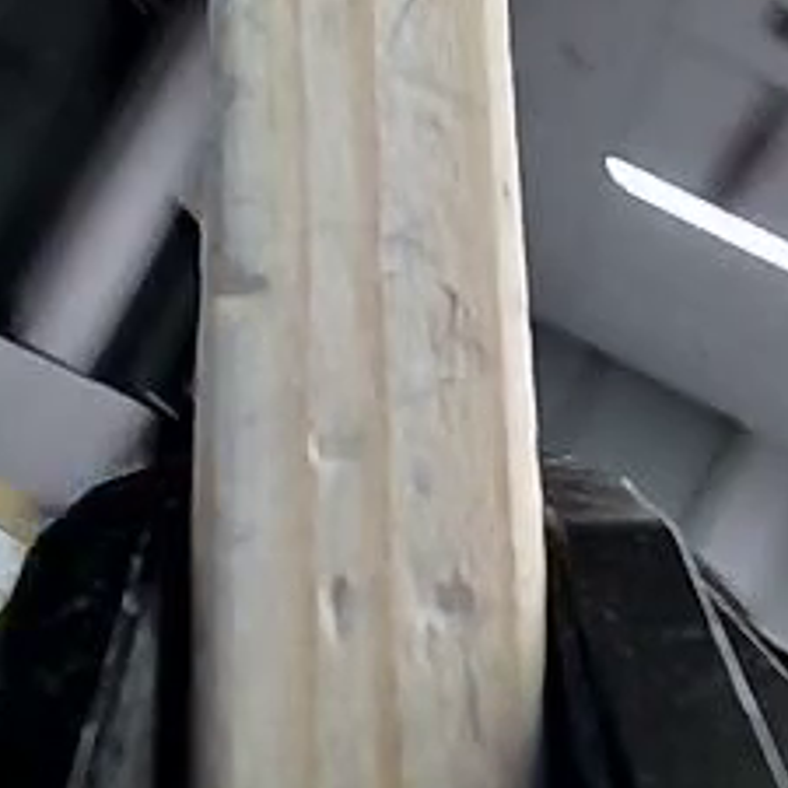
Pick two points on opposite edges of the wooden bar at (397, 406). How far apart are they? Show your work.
Physical size ≈ 2.2 cm
Endpoints: (201, 406), (530, 406)
Apparent size = 530 − 201 = 329 px
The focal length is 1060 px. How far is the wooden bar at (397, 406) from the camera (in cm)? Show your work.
Depth = focal length × physical size ÷ apparent size = 1060 × 2.2 ÷ 329 = 7.1 cm
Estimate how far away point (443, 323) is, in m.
0.07
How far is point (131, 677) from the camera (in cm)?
6.2
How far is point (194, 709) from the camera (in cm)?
6.7
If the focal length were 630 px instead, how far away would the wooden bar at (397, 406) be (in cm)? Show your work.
Depth = focal length × physical size ÷ apparent size = 630 × 2.2 ÷ 329 = 4.2 cm
